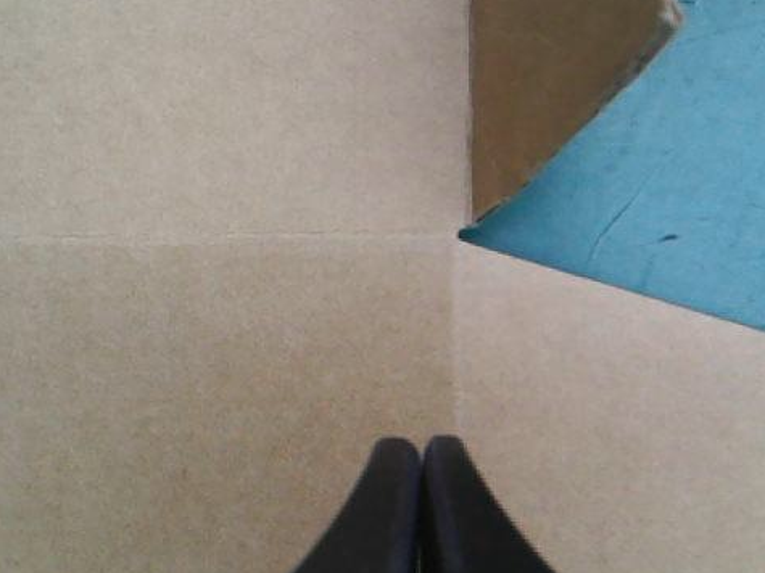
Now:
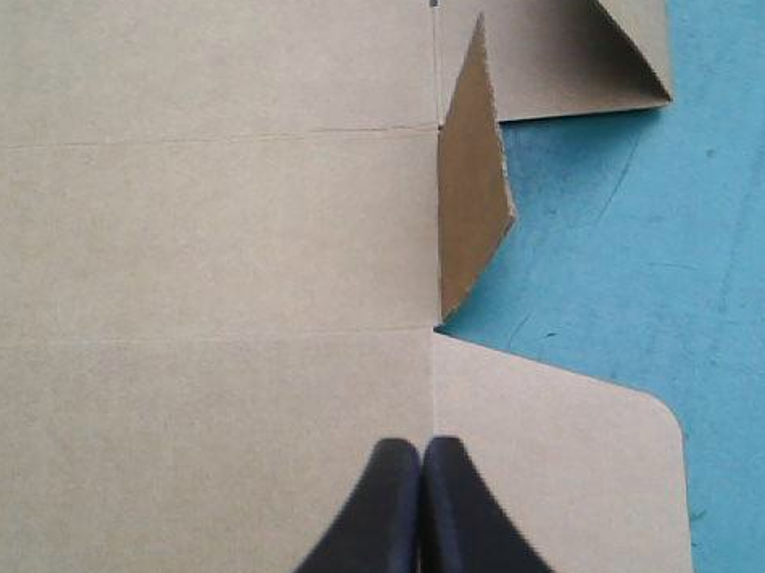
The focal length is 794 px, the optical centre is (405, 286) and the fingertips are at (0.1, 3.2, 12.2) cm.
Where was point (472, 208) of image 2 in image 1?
[550, 0]
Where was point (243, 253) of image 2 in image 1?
[116, 80]
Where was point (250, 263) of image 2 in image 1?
[128, 99]
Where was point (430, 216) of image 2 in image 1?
[456, 12]
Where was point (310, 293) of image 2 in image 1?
[234, 160]
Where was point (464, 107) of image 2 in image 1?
out of view
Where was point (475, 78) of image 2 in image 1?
out of view
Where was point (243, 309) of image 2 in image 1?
[119, 187]
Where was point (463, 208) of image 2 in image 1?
[526, 0]
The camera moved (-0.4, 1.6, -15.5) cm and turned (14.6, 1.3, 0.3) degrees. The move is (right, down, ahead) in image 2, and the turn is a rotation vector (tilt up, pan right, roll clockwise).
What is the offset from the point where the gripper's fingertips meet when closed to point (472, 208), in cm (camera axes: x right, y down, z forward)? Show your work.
Match in image 1: (550, 0)
Lens distortion: small
Without the rotation = (550, 0) rotated by (-14.6, -1.3, -0.3) degrees = (523, 214)
Shift in x = 523 - 472 = 51 px
Pixels from centre = 523 - 405 = 118 px
Depth = (focal length * move right - pixels from centre * move ahead) / shift = (794 * (-0.4) - 118 * (-15.5)) / 51 = (-317.6 - (-1829)) / 51 = 1511.4 / 51 = 29.6 cm
Right of the camera = (x - centre x) * depth / focal length = (472 - 405) * 29.6 / 794 = 2.5 cm
Down from the camera = (y - centre y) * depth / focal length = (208 - 286) * 29.6 / 794 = -2.9 cm
Offset = (right, down, depth) - fingertips = (2.5, -2.9, 29.6) - (0.1, 3.2, 12.2) = (2.4, -6.1, 17.4) cm
Between the fingers? no
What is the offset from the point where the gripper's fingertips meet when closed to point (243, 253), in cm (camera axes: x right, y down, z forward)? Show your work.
Match in image 1: (116, 80)
Lens distortion: small
Without the rotation = (116, 80) rotated by (-14.6, -1.3, -0.3) degrees = (104, 287)
Shift in x = 104 - 243 = -139 px
Pixels from centre = 104 - 405 = -301 px
Depth = (focal length * move right - pixels from centre * move ahead) / shift = (794 * (-0.4) - (-301) * (-15.5)) / (-139) = (-317.6 - 4665.5) / (-139) = -4983.1 / (-139) = 35.8 cm
Right of the camera = (x - centre x) * depth / focal length = (243 - 405) * 35.8 / 794 = -7.3 cm
Down from the camera = (y - centre y) * depth / focal length = (253 - 286) * 35.8 / 794 = -1.5 cm
Offset = (right, down, depth) - fingertips = (-7.3, -1.5, 35.8) - (0.1, 3.2, 12.2) = (-7.4, -4.7, 23.6) cm
Between the fingers? no
